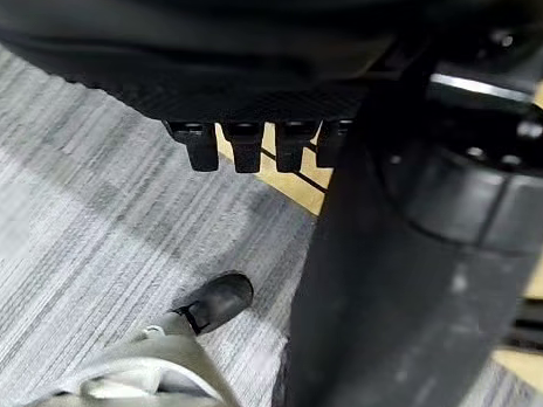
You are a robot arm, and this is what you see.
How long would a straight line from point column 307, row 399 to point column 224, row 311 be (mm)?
499 millimeters
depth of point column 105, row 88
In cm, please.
7.3 centimeters
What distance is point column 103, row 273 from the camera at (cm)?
57.7 centimeters
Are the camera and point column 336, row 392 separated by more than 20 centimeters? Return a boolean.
false
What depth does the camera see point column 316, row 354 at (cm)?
6.9 centimeters
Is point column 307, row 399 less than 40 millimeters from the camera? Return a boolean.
false
